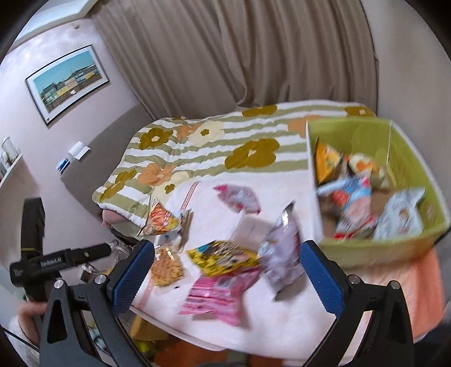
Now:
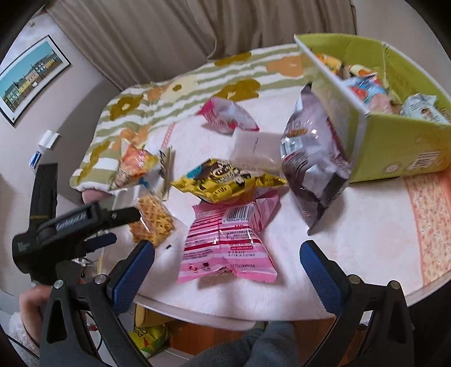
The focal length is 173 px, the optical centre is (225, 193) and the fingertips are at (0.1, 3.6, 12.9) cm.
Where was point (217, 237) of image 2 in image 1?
[209, 294]
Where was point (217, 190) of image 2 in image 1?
[213, 270]
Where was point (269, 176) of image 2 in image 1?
[252, 260]
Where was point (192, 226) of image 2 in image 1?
[196, 282]
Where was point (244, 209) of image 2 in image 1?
[230, 280]
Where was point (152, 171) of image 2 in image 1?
[173, 231]
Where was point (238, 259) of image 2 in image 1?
[219, 309]
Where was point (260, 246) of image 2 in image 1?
[233, 304]
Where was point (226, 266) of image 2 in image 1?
[212, 311]
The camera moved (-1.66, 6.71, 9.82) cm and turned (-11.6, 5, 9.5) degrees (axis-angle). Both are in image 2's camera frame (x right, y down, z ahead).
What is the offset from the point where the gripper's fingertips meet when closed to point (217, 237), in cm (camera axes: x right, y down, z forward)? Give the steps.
Same point in image 1: (209, 294)
Lens distortion: too large to triangulate
Depth by eye: about 16.1 cm
Right of the camera = (x - centre x) * depth / focal length = (217 - 225) * 16.1 / 173 = -0.7 cm
Down from the camera = (y - centre y) * depth / focal length = (237 - 193) * 16.1 / 173 = 4.1 cm
From the fingertips = (right, down, depth) - fingertips = (-0.7, 4.1, 16.1) - (0.1, 3.6, 12.9) = (-0.8, 0.5, 3.2) cm
Would the fingertips close on that exact spot? no
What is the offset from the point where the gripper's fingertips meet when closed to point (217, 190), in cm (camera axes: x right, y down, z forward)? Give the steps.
Same point in image 1: (213, 270)
Lens distortion: too large to triangulate
Depth by eye: about 16.6 cm
Right of the camera = (x - centre x) * depth / focal length = (217 - 225) * 16.6 / 173 = -0.8 cm
Down from the camera = (y - centre y) * depth / focal length = (190 - 193) * 16.6 / 173 = -0.3 cm
From the fingertips = (right, down, depth) - fingertips = (-0.8, -0.3, 16.6) - (0.1, 3.6, 12.9) = (-0.9, -3.9, 3.7) cm
Would the fingertips close on that exact spot? no
